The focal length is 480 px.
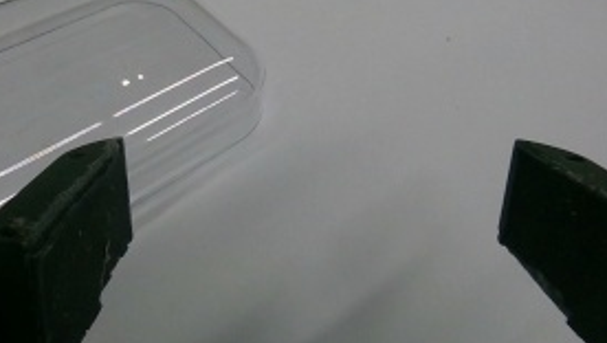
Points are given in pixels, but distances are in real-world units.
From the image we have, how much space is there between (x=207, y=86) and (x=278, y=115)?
0.032 metres

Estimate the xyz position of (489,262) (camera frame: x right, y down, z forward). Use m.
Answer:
(0.063, 0.031, 0.170)

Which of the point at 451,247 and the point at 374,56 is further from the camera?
the point at 374,56

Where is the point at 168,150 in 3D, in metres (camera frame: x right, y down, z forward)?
(-0.051, -0.008, 0.175)

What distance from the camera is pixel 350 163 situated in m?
0.183

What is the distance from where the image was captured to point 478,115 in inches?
8.07

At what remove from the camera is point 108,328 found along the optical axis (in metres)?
0.141

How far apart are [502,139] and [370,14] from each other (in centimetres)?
8.7

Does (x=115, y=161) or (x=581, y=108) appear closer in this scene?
(x=115, y=161)

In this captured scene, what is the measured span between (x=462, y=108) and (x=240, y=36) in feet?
0.336

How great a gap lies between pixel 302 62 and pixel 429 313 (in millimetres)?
113

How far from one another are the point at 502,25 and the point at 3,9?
0.778 feet

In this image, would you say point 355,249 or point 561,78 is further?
point 561,78

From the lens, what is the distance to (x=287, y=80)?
202 millimetres

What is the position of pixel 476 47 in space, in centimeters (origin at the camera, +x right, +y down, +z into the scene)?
(8.2, -6.0, 22.8)

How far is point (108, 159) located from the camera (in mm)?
87

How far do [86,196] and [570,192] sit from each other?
0.081m

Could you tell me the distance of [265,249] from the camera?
161 mm

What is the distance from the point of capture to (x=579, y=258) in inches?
3.28

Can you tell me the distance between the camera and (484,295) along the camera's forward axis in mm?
163

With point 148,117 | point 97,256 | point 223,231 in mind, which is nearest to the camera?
point 97,256

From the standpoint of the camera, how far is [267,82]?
20.0 centimetres

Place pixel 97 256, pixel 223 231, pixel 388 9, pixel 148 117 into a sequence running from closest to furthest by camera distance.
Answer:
pixel 97 256
pixel 223 231
pixel 148 117
pixel 388 9
